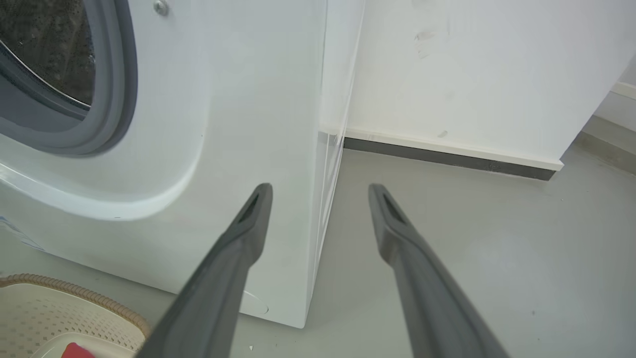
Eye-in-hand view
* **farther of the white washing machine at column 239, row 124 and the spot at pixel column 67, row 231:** spot at pixel column 67, row 231
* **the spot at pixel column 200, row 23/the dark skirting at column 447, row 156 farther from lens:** dark skirting at column 447, row 156
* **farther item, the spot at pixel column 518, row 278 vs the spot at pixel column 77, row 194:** spot at pixel column 518, row 278
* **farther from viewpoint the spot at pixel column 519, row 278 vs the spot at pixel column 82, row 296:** spot at pixel column 519, row 278
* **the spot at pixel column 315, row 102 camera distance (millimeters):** 142
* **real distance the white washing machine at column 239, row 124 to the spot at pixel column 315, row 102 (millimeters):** 54
